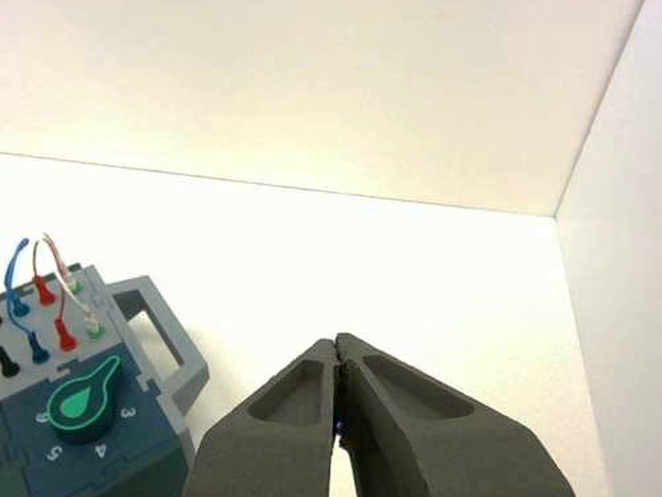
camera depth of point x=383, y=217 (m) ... 0.72
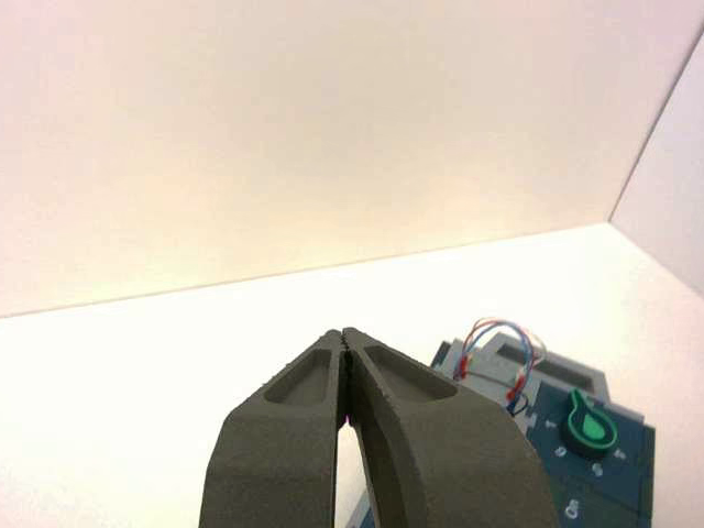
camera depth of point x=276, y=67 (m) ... 0.56
